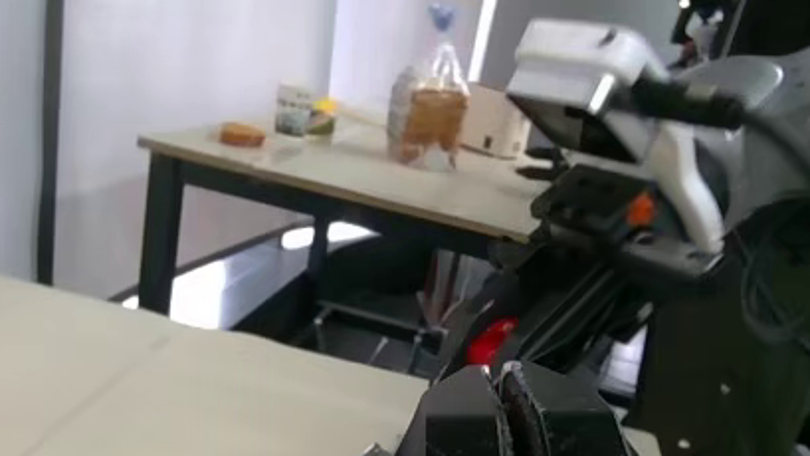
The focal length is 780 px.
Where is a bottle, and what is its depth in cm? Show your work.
Pixel: (430, 92)
Endpoints: (398, 79), (468, 93)
Span in the image = sqrt((468 - 398)^2 + (93 - 79)^2) = 71 px
Actual span: about 12.5 cm
Depth = focal length * actual span / span in the image = 780 * 12.5 / 71 = 137.3 cm
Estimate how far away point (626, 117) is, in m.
0.238
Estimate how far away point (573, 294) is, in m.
0.261
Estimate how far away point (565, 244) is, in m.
0.269
